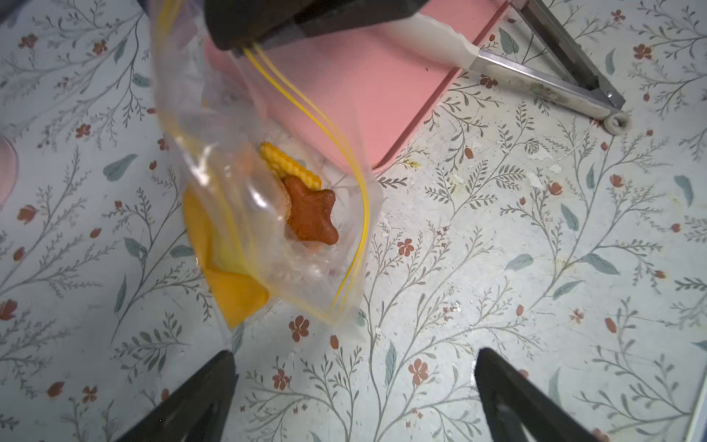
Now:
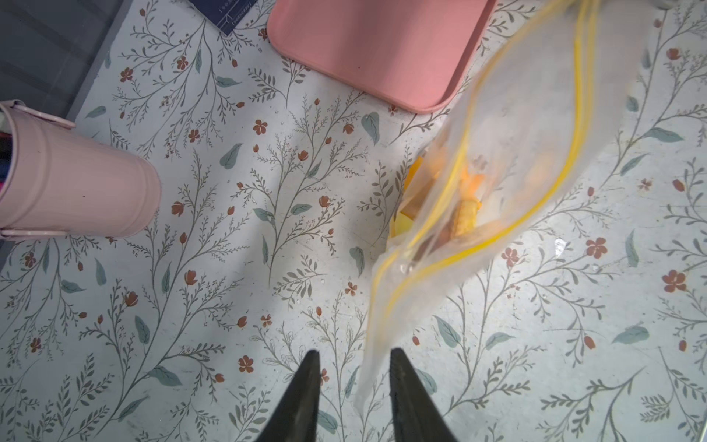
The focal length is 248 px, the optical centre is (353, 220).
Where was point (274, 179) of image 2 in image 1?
[163, 207]
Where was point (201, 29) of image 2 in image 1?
[136, 18]
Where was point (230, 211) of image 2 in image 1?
[94, 233]
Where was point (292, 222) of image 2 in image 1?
[167, 266]
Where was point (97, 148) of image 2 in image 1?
out of view
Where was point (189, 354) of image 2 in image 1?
out of view
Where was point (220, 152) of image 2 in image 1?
[107, 159]
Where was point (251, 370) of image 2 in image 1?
out of view
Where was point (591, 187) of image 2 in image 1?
[520, 305]
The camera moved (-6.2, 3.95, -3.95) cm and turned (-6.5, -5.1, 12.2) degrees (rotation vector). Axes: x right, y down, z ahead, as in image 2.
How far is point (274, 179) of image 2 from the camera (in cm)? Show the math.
Match in image 1: (163, 207)
Lens distortion: small
With the camera's turn undone = (163, 207) rotated by (6.5, 5.1, -12.2) degrees = (194, 216)
Shift in x = 194 - 274 = -80 px
Pixels from centre = 194 - 353 = -159 px
Depth = (focal length * move right - pixels from centre * move ahead) / shift = (248 * (-6.2) - (-159) * (-3.95)) / (-80) = (-1537.6 - 628.05) / (-80) = -2165.65 / (-80) = 27.1 cm
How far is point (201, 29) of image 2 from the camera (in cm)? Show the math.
Match in image 1: (136, 18)
Lens distortion: small, but non-square pixels can throw off triangulation
Estimated depth ≈ 30.0 cm
